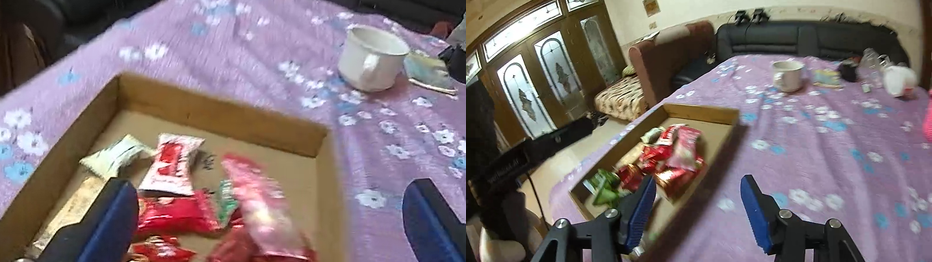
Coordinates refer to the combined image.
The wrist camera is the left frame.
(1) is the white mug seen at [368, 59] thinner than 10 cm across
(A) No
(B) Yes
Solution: (B)
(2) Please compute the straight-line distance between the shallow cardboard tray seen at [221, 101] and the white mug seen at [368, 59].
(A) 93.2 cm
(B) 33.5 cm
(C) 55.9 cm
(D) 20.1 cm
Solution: (D)
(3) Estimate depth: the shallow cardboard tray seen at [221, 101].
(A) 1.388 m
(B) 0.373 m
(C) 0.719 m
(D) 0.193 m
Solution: (B)
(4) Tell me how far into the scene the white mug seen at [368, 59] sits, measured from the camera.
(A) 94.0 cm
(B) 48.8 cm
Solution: (B)
